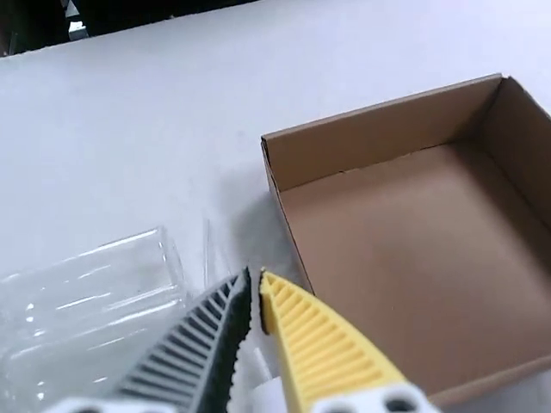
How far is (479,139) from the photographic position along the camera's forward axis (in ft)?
0.927

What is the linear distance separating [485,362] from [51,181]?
31.1 centimetres

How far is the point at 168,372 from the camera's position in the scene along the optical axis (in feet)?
0.276

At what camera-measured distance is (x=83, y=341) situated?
21.2 cm

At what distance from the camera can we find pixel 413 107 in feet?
0.811

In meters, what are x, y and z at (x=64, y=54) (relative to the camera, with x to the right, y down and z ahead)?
(-0.195, -0.142, 0.378)

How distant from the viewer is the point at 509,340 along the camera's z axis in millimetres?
221

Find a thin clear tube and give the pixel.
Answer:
(206, 250)

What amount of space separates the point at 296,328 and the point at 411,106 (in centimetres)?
19.0

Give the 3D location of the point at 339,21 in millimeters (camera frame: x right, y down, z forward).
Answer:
(72, -179, 387)

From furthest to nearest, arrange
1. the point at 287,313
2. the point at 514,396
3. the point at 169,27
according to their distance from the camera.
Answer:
the point at 169,27 > the point at 514,396 > the point at 287,313

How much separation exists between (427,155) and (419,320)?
0.120 m

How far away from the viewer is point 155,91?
0.349m

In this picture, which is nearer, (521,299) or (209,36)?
(521,299)

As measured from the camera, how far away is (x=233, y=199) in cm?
28.4

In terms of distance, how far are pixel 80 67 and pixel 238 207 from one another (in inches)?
8.66

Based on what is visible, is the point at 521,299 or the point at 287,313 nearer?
the point at 287,313

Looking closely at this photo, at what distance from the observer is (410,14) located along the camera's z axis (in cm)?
38.7
